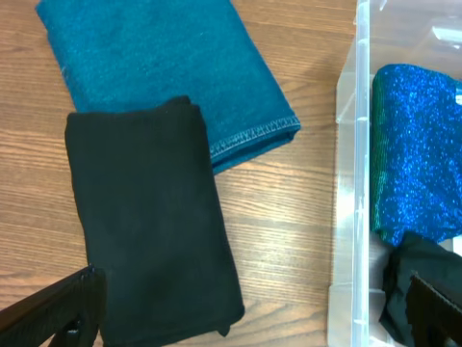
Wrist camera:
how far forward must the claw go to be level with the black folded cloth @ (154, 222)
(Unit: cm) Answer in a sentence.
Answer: The forward distance from the fingertips along the approach axis to the black folded cloth @ (154, 222) is 18.0 centimetres.
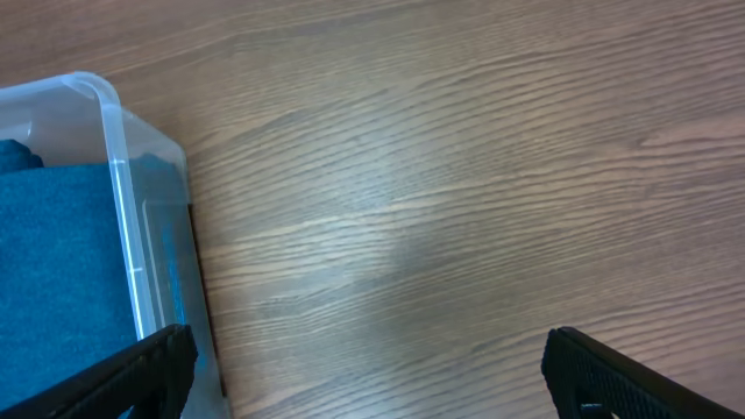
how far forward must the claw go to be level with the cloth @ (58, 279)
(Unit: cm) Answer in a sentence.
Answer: The forward distance from the fingertips along the approach axis to the cloth @ (58, 279) is 18.6 centimetres.
